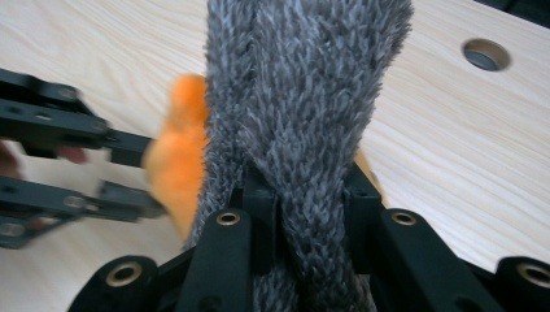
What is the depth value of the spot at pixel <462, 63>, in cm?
around 29.5 cm
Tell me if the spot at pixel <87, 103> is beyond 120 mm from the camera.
yes
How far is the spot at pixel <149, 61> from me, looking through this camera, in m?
around 0.291 m
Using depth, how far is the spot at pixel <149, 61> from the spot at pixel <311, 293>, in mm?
around 288 mm
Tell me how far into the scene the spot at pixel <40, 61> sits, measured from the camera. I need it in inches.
around 11.4 in
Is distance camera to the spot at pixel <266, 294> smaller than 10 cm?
yes
